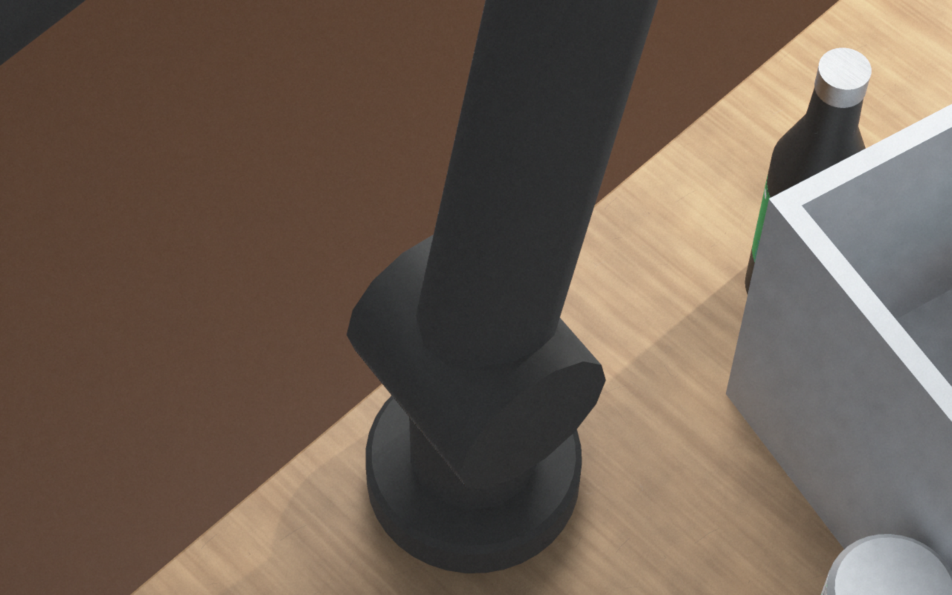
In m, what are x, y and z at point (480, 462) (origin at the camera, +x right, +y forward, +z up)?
(0.002, 1.168, -0.091)

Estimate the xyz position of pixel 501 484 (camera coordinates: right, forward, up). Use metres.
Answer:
(0.015, 1.258, -0.111)

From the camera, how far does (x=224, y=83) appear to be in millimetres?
2544

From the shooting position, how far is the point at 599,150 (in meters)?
1.023

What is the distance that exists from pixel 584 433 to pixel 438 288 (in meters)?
0.261

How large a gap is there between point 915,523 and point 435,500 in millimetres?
284

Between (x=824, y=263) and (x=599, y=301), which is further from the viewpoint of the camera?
(x=599, y=301)

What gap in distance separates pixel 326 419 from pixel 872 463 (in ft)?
3.802

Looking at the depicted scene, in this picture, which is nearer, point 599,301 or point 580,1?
point 580,1

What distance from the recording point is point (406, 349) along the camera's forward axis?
116.8 centimetres

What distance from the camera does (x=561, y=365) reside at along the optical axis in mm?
1146

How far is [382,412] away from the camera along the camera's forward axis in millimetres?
1314

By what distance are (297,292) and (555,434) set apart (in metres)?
1.210

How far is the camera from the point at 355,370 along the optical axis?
7.666 ft

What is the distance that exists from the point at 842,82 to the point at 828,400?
18.3 centimetres

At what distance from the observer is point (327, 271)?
2.404 meters

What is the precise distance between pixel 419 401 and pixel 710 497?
245 mm

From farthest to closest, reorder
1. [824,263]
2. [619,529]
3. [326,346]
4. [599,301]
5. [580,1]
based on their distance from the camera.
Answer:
[326,346]
[599,301]
[619,529]
[824,263]
[580,1]

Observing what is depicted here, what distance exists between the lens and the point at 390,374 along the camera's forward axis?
3.881ft

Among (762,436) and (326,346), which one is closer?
(762,436)

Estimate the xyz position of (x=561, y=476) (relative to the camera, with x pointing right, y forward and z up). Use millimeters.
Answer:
(52, 1291, -109)

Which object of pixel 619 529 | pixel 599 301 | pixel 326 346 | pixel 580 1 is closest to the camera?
pixel 580 1

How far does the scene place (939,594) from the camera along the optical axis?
1.171 meters
